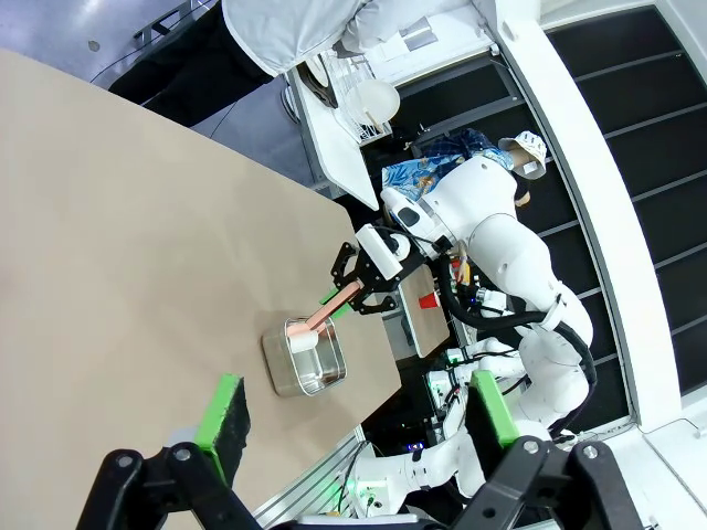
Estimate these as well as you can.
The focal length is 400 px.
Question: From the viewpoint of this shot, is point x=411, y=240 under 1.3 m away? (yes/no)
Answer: yes

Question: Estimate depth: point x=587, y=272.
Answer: 3.81 m.

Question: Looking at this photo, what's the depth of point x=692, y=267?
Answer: About 3.22 m.

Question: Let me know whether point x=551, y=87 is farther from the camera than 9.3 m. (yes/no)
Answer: no

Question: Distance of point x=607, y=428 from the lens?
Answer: 3.63 m.

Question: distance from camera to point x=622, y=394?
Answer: Its depth is about 3.63 m.

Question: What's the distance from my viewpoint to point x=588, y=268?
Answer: Estimated at 3.81 m.

